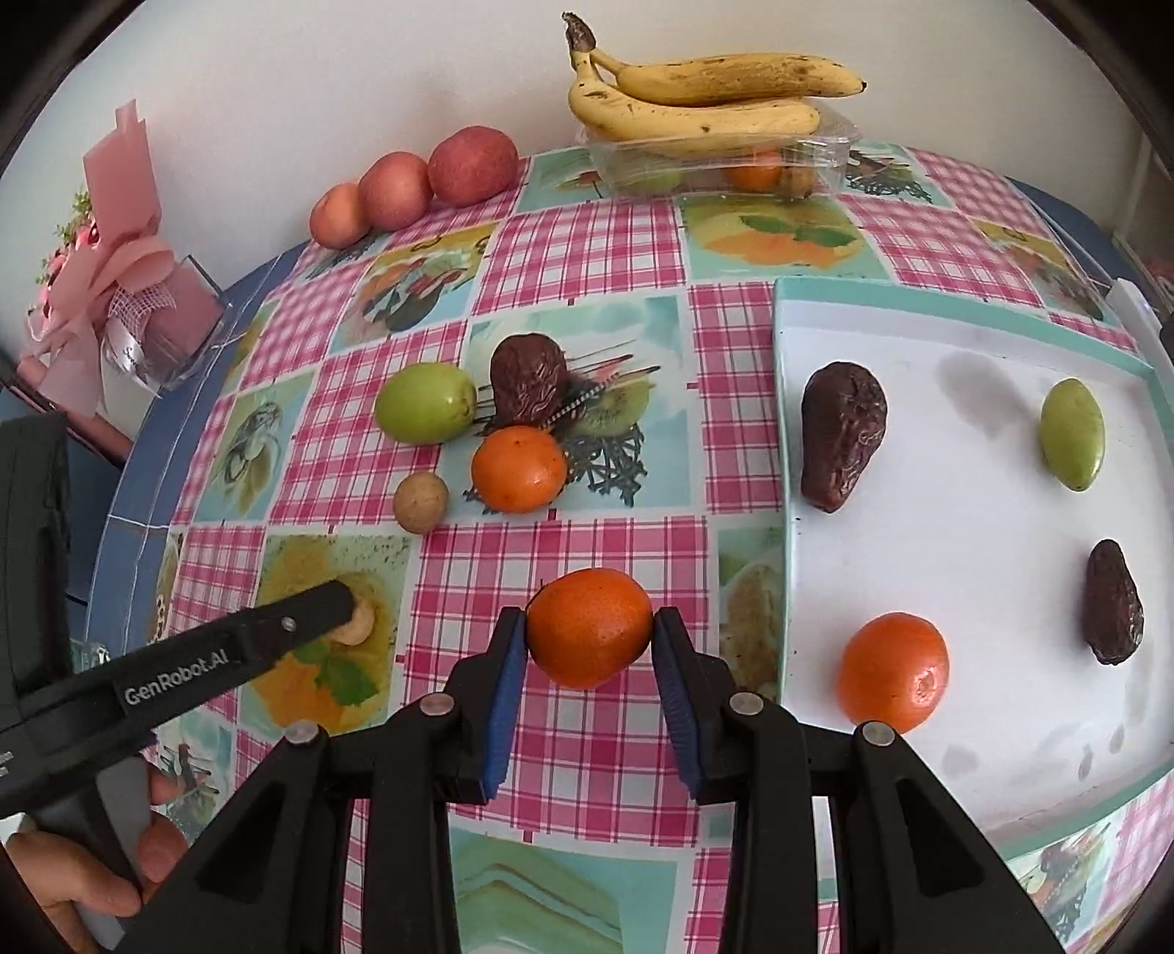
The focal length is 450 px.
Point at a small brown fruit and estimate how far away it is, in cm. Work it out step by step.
Location: (420, 501)
Opposite edges: (411, 532), (431, 472)
Size in the image = √((431 - 411)² + (532 - 472)²) = 63 px
Actual size ≈ 2.6 cm
Distance from the camera = focal length · actual size / size in the image = 450 · 2.6 / 63 = 18.6 cm
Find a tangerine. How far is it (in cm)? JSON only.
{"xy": [894, 672], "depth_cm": 9.9}
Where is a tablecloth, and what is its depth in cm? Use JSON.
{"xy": [602, 257], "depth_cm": 23.2}
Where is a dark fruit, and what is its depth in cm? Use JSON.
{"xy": [529, 379], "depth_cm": 18.2}
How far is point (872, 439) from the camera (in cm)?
13.4
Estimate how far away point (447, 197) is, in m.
0.304
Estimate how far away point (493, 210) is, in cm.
30.5
